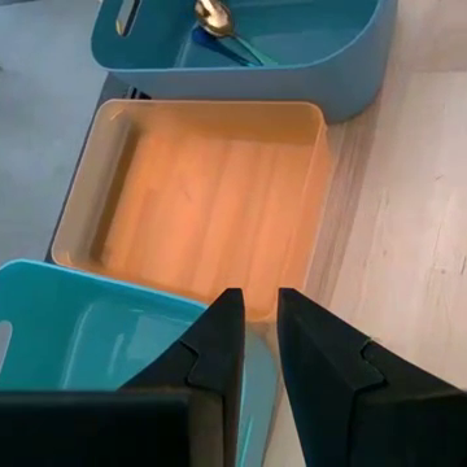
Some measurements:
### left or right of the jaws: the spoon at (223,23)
left

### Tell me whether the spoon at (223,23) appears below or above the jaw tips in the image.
above

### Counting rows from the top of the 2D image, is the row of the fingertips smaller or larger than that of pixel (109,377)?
smaller

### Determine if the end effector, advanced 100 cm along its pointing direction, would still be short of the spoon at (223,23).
no

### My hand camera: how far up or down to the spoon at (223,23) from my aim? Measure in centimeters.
12.1 cm up

